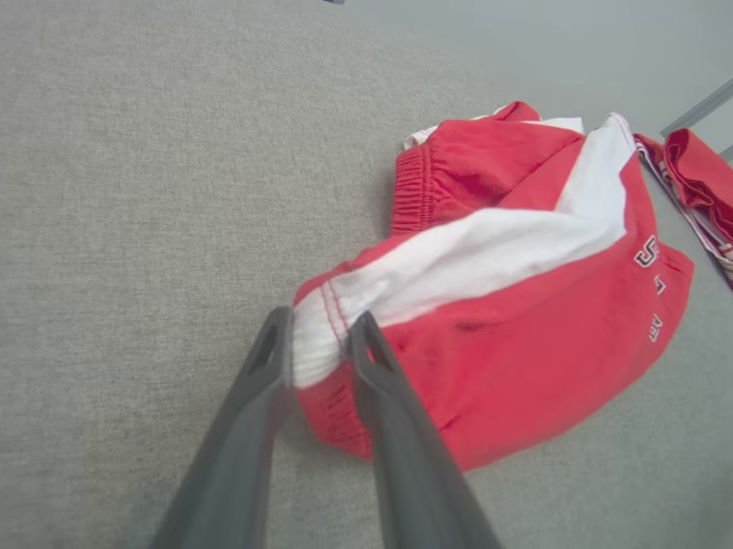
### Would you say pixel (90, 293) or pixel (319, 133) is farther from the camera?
pixel (319, 133)

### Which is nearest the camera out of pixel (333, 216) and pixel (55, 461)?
pixel (55, 461)

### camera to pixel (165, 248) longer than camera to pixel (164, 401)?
yes

